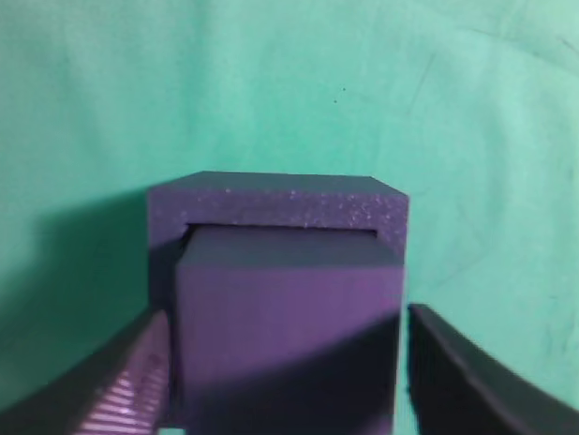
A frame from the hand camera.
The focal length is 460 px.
the spot at (189, 90) depth from viewpoint: 212 millimeters.
the spot at (332, 342) observed depth: 107 millimeters.
spatial distance the spot at (332, 342) to the cube block located at (288, 305): 14 millimeters.
point-to-point distance the spot at (274, 157)–the spot at (189, 90): 50 millimeters.
